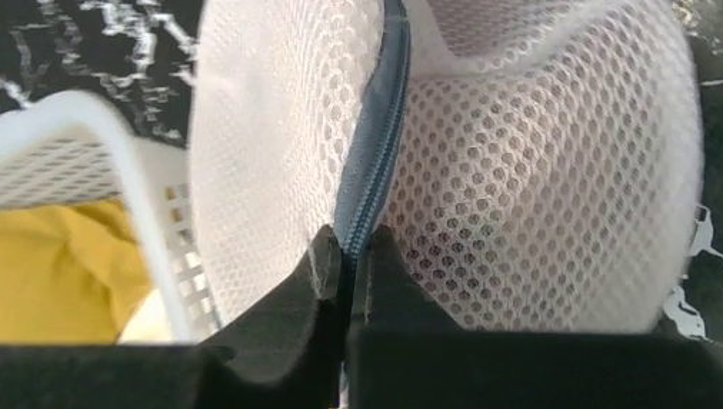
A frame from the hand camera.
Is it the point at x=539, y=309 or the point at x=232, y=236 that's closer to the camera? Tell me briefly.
The point at x=539, y=309 is nearer.
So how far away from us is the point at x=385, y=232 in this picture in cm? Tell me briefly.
That's 13.5 centimetres.
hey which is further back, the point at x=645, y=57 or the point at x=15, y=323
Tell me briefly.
The point at x=15, y=323 is further away.
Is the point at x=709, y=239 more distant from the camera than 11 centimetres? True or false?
true
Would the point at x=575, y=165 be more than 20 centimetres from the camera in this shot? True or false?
false
